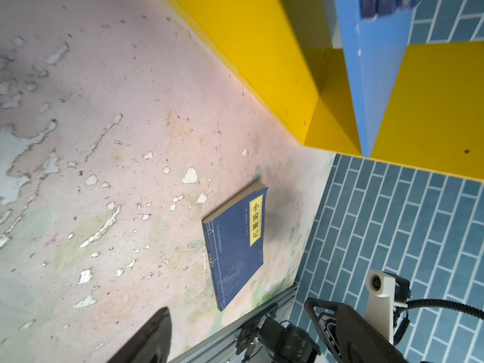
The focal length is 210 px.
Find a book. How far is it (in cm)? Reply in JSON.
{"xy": [233, 226], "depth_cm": 31.8}
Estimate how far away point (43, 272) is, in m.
0.150
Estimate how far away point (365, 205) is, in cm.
74.7
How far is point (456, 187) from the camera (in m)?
0.629
